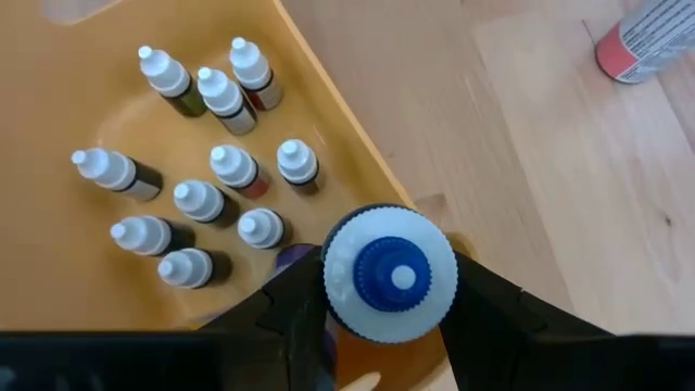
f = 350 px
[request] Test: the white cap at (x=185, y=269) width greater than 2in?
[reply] nope
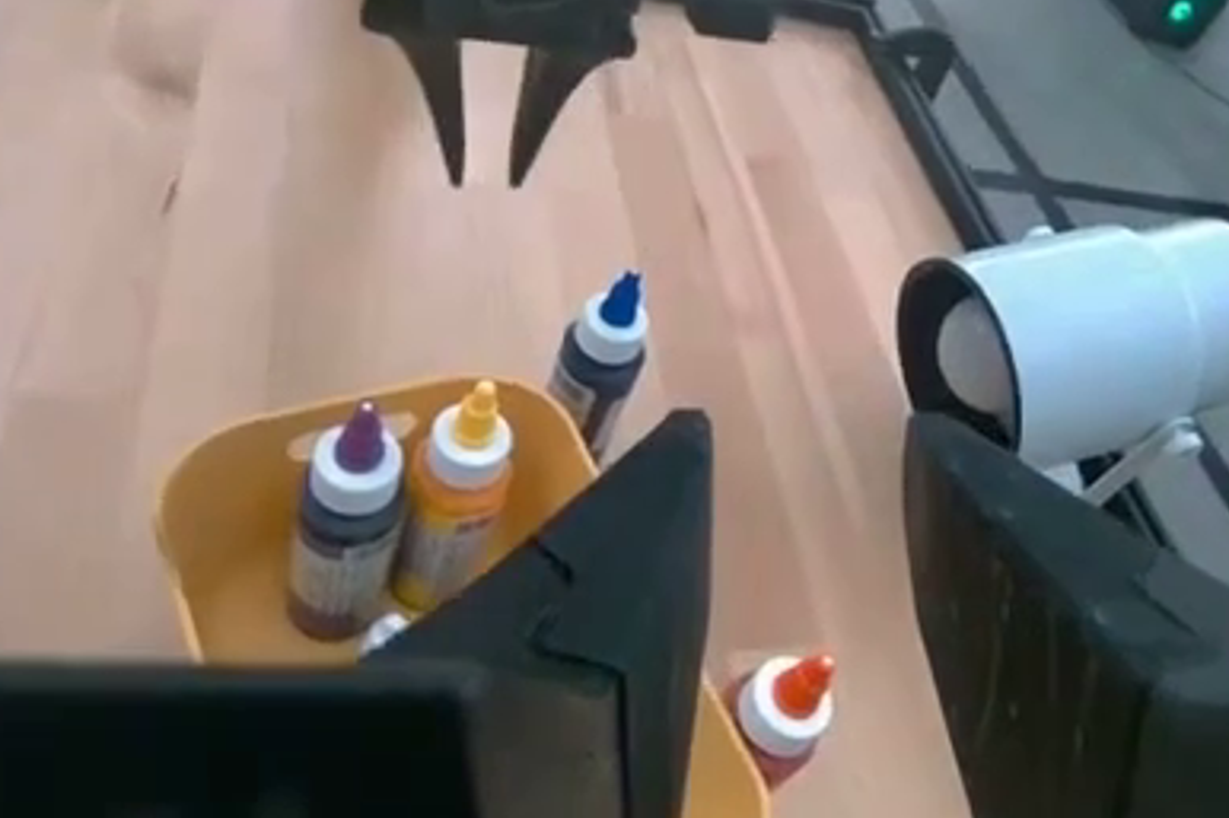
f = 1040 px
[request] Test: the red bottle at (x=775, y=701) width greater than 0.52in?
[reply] yep
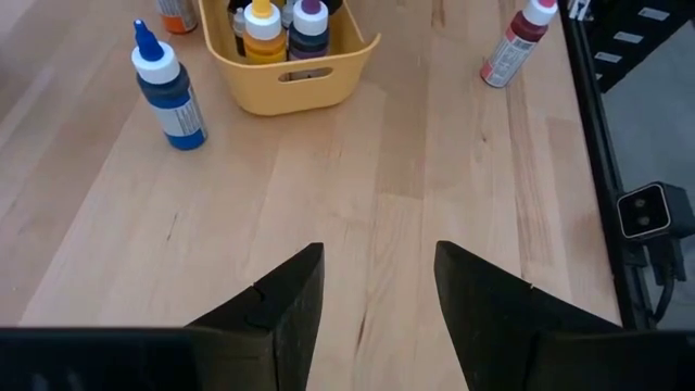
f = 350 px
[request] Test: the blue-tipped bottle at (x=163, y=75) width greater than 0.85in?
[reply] yep
